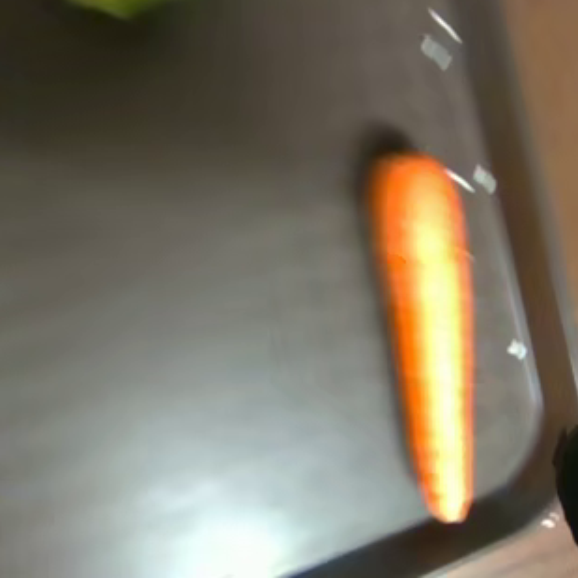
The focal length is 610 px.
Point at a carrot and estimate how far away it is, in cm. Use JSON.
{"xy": [427, 335], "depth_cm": 21.8}
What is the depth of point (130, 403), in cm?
21.0
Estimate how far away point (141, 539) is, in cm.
21.1
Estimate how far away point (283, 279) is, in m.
0.221
